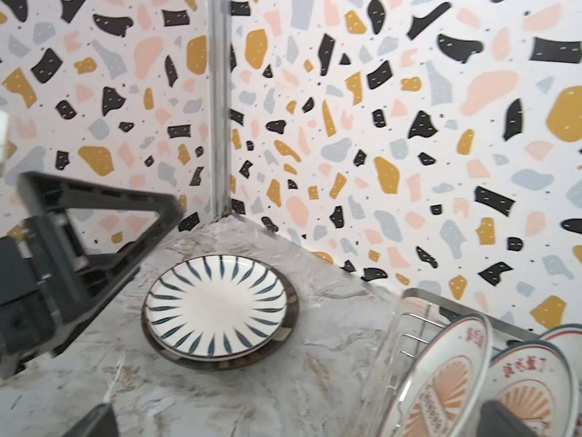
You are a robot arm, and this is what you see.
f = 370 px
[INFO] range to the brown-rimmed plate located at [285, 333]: 505 mm.
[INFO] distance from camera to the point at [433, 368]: 409 mm.
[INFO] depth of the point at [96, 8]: 540 mm.
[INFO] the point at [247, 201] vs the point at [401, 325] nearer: The point at [401, 325].
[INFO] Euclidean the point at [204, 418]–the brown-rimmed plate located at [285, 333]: 140 mm.
